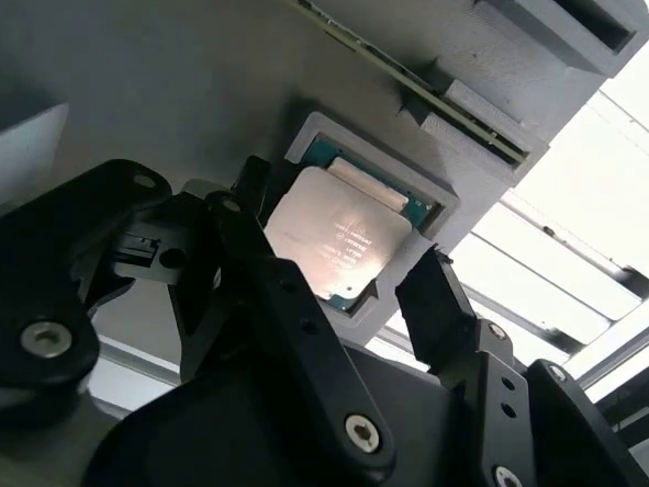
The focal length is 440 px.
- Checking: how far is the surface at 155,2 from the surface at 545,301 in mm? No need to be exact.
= 186
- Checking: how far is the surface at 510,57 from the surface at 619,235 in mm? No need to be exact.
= 92
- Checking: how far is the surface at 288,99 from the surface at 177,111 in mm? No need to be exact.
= 36
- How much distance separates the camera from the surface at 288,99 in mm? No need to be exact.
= 137
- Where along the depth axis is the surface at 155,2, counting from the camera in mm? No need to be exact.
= 122
